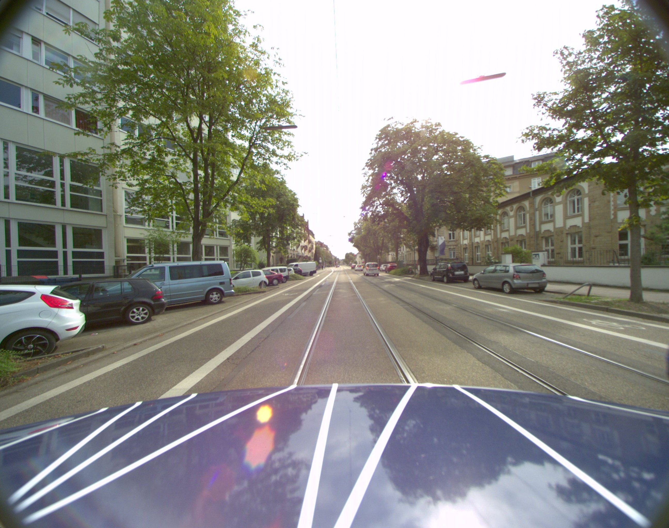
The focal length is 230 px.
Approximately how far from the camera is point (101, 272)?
1395 cm

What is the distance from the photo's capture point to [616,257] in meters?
16.7

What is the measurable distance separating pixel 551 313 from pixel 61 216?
2241 cm

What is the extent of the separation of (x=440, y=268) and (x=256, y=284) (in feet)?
46.2

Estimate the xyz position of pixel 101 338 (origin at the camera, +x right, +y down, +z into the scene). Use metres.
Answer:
(-6.22, 1.90, 6.23)

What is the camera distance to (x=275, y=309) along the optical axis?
9472 millimetres

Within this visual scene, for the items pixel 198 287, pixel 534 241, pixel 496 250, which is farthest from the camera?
pixel 496 250

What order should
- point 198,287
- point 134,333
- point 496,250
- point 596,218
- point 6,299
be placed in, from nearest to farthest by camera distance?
point 6,299
point 134,333
point 198,287
point 596,218
point 496,250

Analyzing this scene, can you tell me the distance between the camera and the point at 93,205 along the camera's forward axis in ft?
45.5

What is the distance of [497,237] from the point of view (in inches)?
1107

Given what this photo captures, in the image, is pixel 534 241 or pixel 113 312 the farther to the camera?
pixel 534 241

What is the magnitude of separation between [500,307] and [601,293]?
6.24m

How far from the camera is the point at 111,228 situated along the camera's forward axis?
1430 centimetres

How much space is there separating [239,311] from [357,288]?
8.44 metres

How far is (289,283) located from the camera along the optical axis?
22768 mm

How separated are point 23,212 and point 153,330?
11915 mm

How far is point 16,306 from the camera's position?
4.36 meters

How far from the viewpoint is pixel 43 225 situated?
12051 millimetres

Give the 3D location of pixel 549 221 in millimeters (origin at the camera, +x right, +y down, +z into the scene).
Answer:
(19275, -4073, 21154)

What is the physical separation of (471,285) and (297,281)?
1624 centimetres

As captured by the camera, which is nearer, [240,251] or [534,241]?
[534,241]

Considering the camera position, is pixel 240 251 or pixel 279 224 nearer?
pixel 279 224

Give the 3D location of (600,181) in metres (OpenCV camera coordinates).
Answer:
(8.01, -2.58, 7.11)
